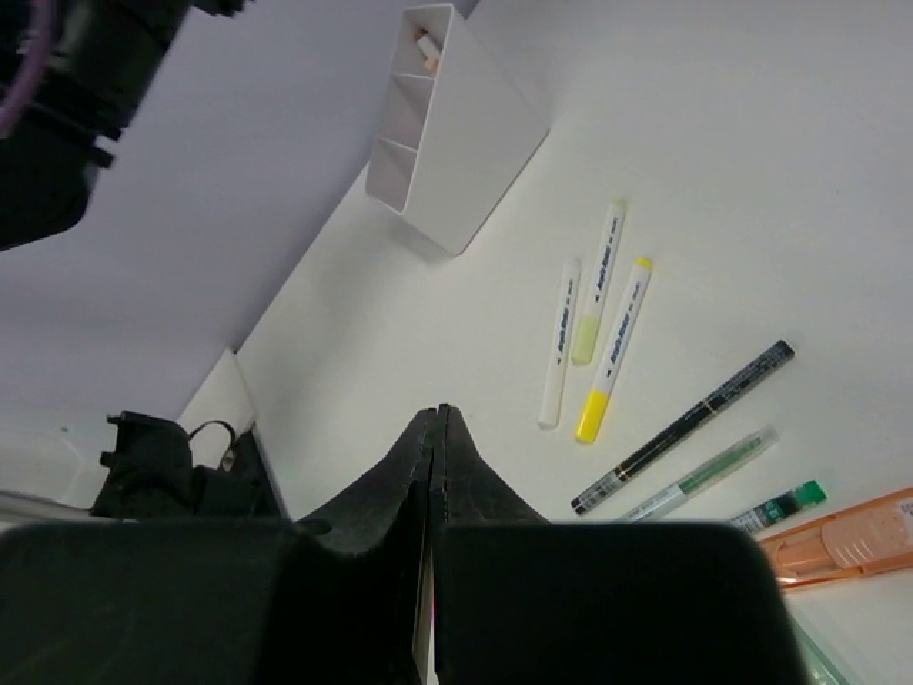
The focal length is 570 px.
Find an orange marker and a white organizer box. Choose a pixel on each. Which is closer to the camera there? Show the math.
Orange marker: pixel (860, 541), depth ≈ 21.9 cm
White organizer box: pixel (458, 134), depth ≈ 44.4 cm
Comparison: 21.9 < 44.4
Closer to the camera: orange marker
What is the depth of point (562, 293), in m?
0.398
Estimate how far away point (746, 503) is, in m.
0.262
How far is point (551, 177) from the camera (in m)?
0.461
